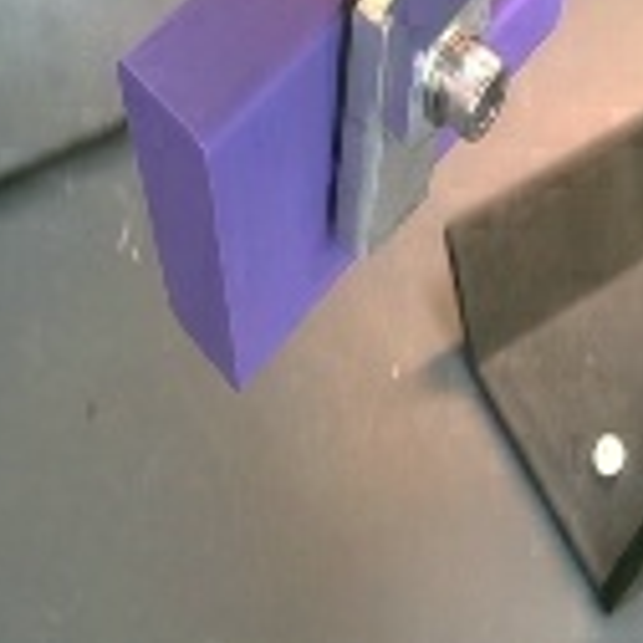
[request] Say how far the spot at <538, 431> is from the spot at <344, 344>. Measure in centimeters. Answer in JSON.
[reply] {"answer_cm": 7.4}
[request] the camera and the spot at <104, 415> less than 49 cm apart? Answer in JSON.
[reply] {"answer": true}
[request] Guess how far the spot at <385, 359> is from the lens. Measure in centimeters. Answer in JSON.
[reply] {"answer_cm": 30.5}
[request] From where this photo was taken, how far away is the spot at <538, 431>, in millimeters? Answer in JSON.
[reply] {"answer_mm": 286}
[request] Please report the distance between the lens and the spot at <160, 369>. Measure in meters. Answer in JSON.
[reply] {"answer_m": 0.301}
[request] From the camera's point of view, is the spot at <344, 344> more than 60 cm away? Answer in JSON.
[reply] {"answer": false}
